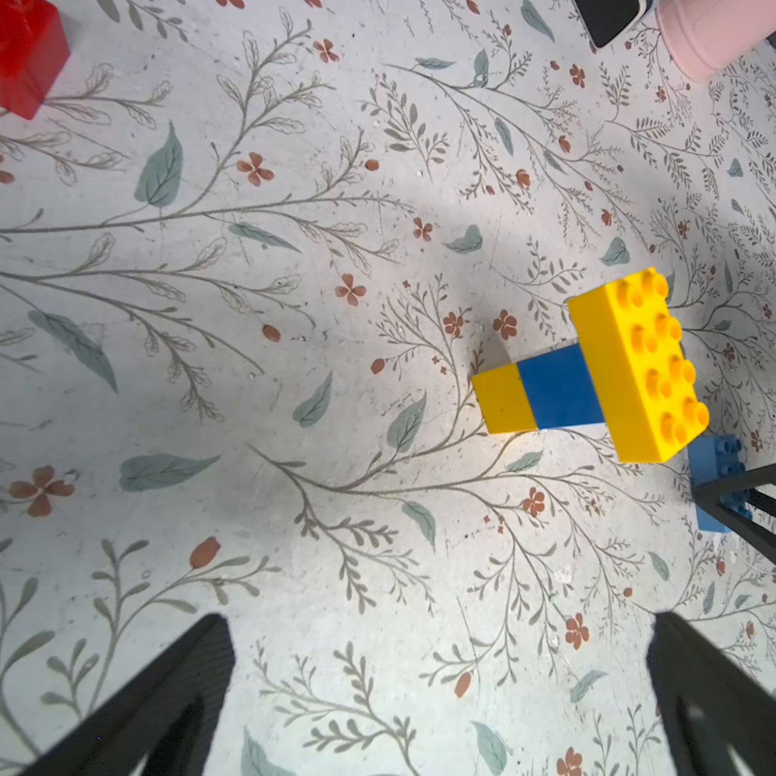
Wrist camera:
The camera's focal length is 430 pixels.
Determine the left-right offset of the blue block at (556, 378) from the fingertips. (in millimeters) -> Estimate: 51 mm right.
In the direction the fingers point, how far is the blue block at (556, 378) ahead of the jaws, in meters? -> It's 0.103 m.
